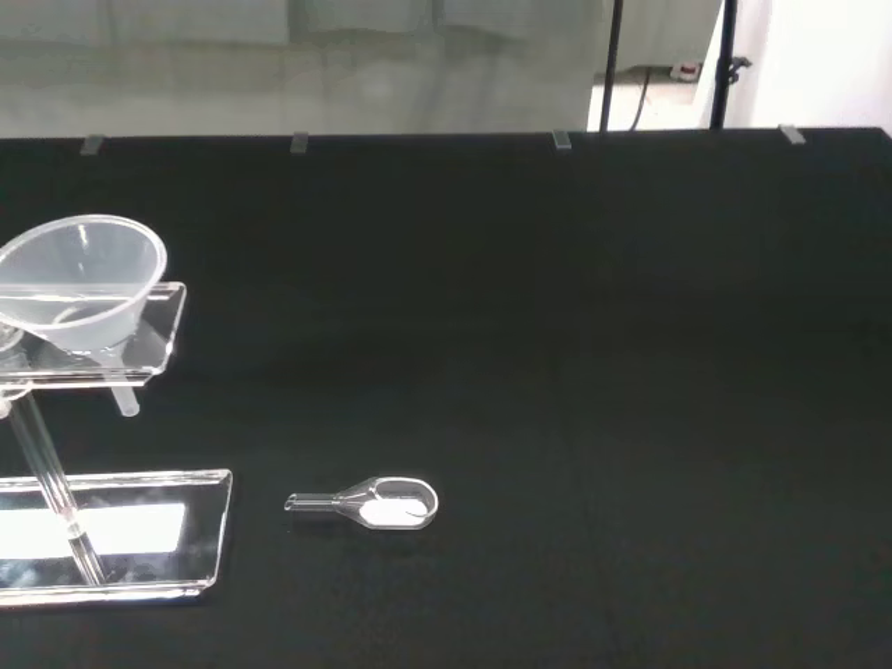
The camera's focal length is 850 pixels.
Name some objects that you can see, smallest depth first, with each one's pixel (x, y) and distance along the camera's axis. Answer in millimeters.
clear acrylic funnel stand: [84, 303], 473 mm
translucent plastic funnel: [82, 285], 479 mm
clear plastic scoop: [383, 502], 598 mm
black metal pole: [728, 34], 1275 mm

